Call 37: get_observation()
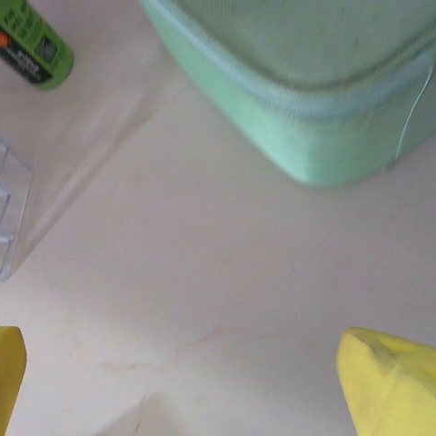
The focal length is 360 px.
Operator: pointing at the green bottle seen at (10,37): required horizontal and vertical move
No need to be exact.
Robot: left 5 inches / up 3 inches
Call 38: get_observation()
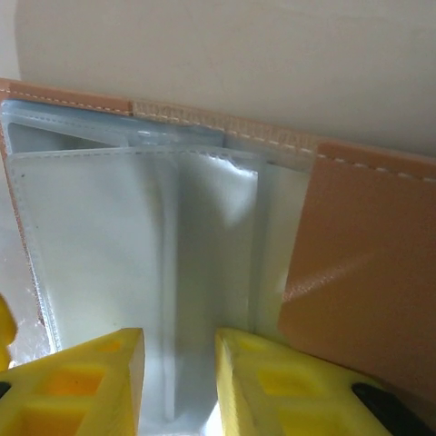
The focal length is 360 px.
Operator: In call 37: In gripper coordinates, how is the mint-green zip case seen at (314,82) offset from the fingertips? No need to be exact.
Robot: right 2 inches / up 2 inches / forward 3 inches
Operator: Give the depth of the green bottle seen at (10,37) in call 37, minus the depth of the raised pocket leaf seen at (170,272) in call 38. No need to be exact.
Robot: 7 inches
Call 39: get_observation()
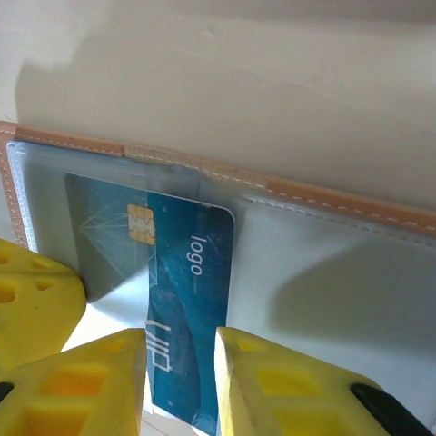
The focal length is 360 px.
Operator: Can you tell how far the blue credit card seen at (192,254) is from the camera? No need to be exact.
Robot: 4 inches
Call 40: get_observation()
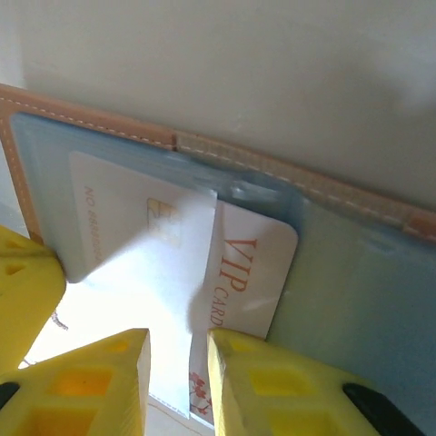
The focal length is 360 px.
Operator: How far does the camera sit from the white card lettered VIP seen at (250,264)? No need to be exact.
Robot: 3 inches
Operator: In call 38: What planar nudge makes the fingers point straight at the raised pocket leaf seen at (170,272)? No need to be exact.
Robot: left 0 inches / up 1 inch
